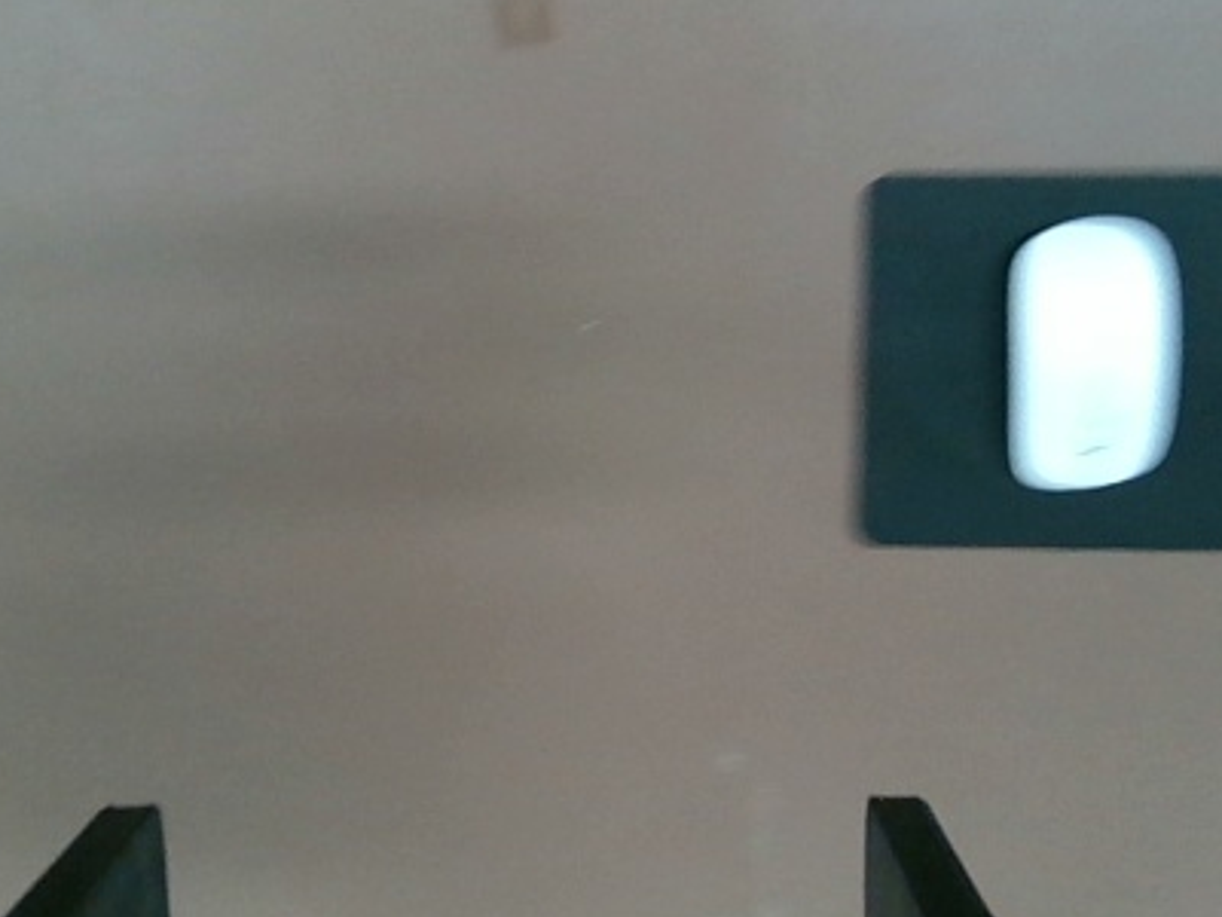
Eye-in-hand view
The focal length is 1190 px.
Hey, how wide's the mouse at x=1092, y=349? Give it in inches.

2.8

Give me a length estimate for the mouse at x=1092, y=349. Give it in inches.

4.5

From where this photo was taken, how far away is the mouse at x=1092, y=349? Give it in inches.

19.1

